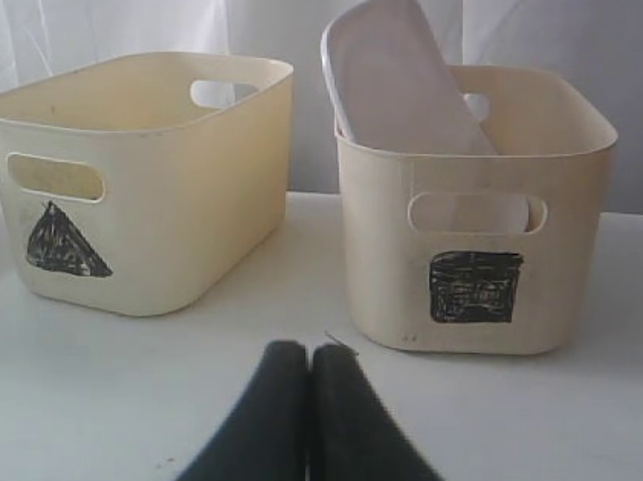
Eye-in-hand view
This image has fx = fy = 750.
**Question:** Need depth of the surface at (x=106, y=90) from the camera.
**Answer:** Around 0.668 m

**Question:** Tell me the distance from the camera to the surface at (x=12, y=41).
**Answer:** Around 0.807 m

**Question:** Please report the distance between the lens and the surface at (x=625, y=87).
**Answer:** Around 0.715 m

**Question:** Depth to the surface at (x=324, y=193), please.
**Answer:** Around 0.821 m

